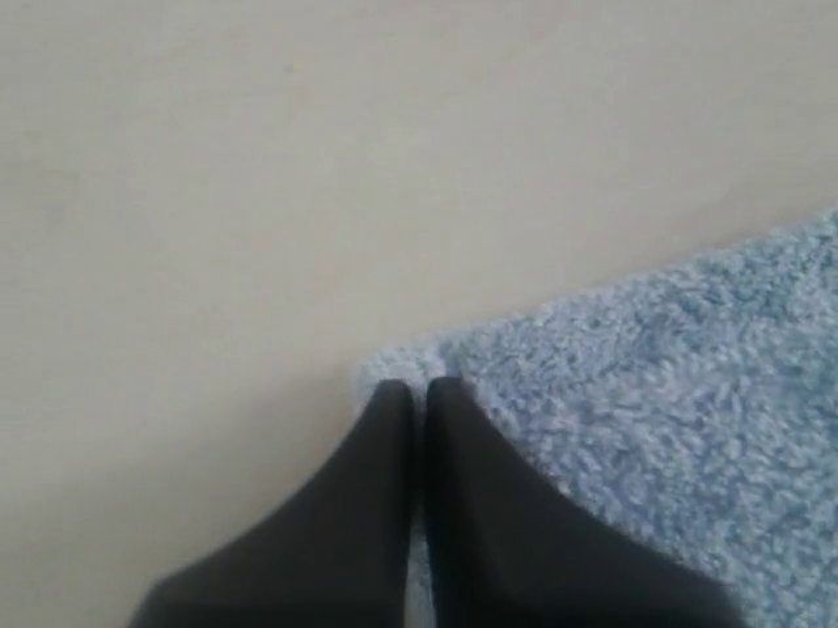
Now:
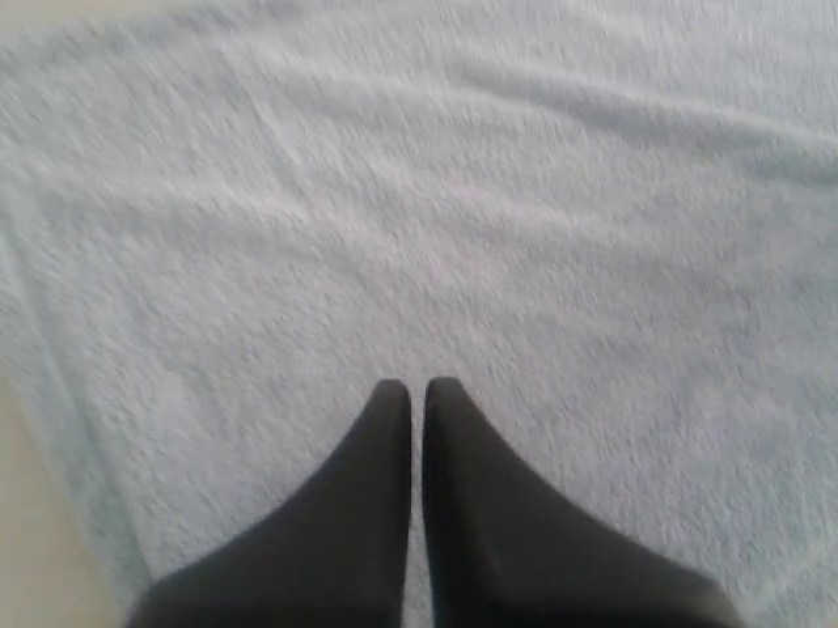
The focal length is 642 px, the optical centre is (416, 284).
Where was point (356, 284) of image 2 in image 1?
out of view
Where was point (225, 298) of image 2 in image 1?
out of view
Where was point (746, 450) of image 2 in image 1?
out of view
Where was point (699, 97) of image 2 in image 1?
out of view
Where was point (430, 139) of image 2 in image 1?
out of view
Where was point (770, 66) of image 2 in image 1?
out of view
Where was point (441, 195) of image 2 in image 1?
out of view
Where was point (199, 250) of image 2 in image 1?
out of view
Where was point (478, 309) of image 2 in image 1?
out of view
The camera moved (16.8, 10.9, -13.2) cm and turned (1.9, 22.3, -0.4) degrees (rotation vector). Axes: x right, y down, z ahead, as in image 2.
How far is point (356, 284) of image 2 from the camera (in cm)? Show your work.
Match in image 1: out of view, so can't triangulate
Depth: about 27.1 cm
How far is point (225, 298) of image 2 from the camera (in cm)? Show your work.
Match in image 1: out of view, so can't triangulate
Depth: about 25.4 cm
